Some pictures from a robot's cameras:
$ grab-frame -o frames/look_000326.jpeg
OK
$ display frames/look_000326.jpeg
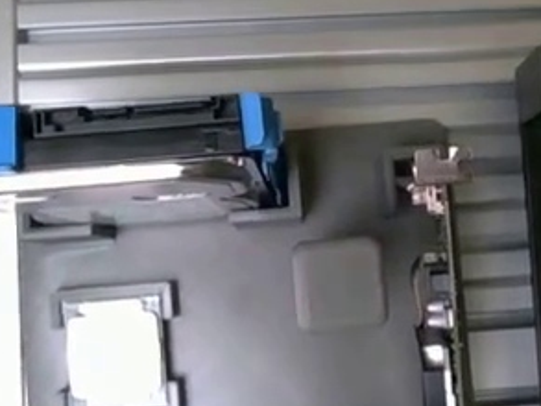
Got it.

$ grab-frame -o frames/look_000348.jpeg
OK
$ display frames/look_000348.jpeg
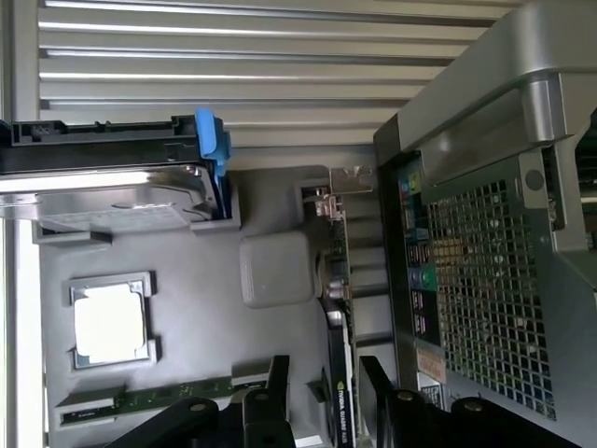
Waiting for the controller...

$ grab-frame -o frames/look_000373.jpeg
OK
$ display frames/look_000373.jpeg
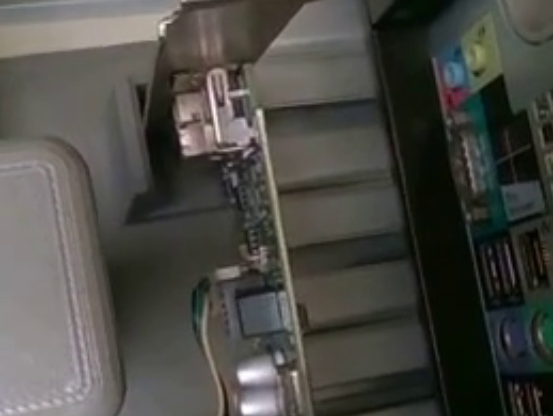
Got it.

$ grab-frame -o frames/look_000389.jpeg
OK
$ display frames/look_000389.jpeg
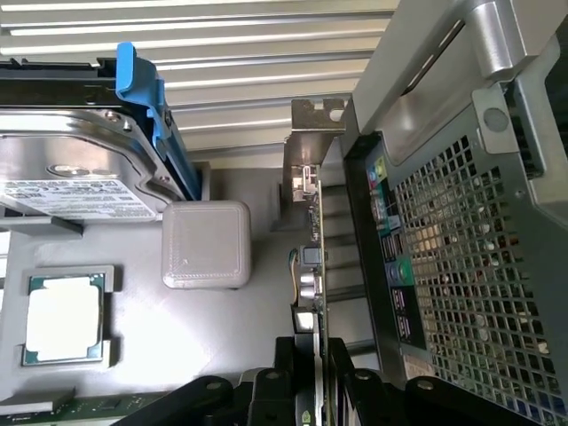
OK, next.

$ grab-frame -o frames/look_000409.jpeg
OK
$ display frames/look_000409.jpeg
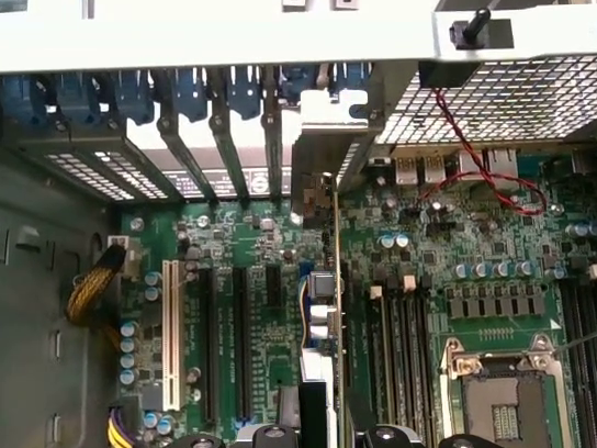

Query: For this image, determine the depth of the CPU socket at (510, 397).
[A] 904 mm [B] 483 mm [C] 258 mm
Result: [C] 258 mm
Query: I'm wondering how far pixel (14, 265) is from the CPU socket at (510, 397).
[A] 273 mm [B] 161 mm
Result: [A] 273 mm
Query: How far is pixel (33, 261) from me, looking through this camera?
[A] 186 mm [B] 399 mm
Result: [A] 186 mm
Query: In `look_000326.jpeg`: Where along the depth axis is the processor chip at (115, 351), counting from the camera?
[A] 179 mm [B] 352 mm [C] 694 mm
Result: [B] 352 mm
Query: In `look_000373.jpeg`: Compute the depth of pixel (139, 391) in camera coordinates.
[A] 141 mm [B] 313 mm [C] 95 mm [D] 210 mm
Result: [D] 210 mm
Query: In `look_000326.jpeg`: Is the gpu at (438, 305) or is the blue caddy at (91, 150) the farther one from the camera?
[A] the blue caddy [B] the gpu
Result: [B] the gpu
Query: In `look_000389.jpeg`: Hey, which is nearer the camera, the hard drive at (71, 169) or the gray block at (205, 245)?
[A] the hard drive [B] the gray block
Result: [B] the gray block
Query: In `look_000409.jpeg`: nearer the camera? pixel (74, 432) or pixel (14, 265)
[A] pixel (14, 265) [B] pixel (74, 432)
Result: [A] pixel (14, 265)
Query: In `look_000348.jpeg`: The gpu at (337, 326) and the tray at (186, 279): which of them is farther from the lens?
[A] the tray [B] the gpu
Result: [A] the tray
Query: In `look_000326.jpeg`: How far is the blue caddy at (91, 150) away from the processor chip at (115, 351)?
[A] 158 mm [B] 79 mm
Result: [A] 158 mm
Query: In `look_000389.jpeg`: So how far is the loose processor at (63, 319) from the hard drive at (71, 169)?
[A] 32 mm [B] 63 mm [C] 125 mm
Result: [C] 125 mm
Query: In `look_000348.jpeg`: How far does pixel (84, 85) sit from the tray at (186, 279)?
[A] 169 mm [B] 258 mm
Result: [A] 169 mm
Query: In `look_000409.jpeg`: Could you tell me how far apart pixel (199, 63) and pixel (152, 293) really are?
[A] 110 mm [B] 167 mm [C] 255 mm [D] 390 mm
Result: [B] 167 mm
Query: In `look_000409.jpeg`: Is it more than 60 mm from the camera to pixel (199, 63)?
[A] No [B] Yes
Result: [B] Yes
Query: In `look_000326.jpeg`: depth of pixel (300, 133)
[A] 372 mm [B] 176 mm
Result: [A] 372 mm
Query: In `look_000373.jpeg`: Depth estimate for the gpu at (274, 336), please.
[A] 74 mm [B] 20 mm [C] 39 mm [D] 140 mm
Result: [D] 140 mm
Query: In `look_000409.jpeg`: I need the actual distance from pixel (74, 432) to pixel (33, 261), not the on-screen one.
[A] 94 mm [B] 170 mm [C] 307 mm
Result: [A] 94 mm
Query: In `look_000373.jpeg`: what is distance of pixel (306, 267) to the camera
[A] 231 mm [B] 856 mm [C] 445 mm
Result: [A] 231 mm
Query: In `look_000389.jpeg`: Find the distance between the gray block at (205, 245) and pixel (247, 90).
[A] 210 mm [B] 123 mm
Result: [A] 210 mm
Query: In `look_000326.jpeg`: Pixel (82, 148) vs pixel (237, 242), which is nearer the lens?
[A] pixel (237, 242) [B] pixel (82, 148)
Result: [B] pixel (82, 148)
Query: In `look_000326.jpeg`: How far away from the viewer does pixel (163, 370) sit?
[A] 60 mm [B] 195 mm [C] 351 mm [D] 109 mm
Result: [C] 351 mm
